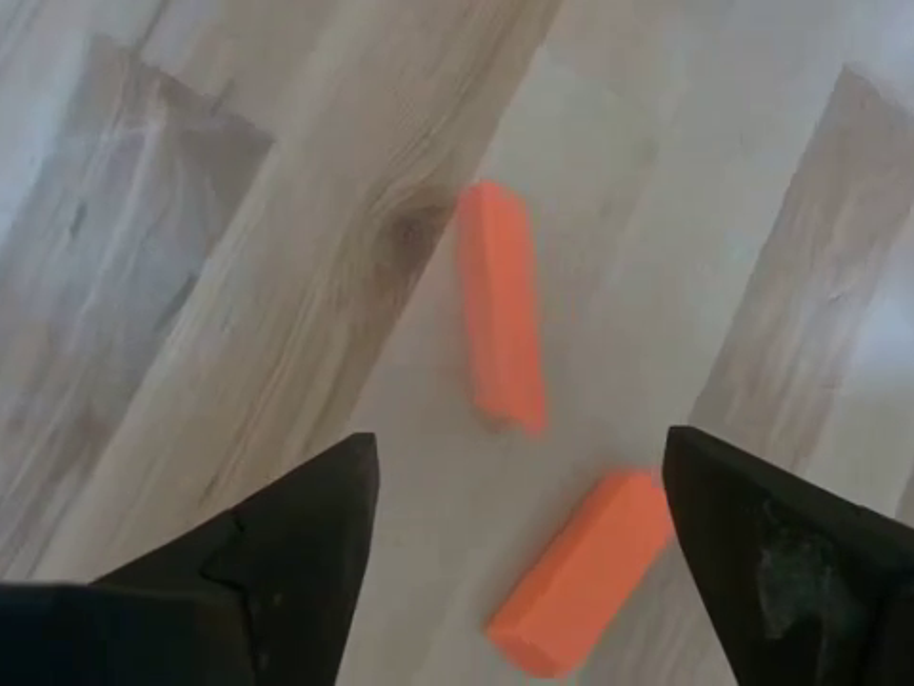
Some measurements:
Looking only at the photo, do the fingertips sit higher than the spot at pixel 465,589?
yes
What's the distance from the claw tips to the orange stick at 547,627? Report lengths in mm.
67
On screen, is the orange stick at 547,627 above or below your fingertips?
below
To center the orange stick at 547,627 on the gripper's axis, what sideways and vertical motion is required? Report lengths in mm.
right 8 and down 62
